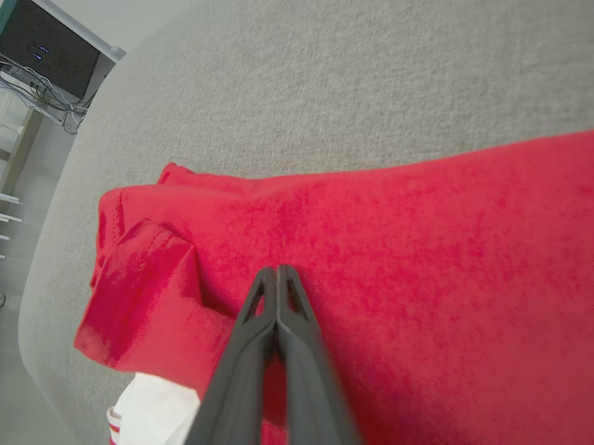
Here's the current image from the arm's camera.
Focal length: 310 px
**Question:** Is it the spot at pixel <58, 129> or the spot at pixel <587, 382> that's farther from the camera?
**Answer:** the spot at pixel <58, 129>

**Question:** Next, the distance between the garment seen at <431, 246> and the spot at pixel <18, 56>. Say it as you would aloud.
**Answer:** two hundred six centimetres

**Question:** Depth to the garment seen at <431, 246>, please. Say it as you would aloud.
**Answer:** nine centimetres

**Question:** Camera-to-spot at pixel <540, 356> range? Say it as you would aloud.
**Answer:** seven centimetres

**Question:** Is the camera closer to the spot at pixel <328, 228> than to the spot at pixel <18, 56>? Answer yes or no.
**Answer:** yes

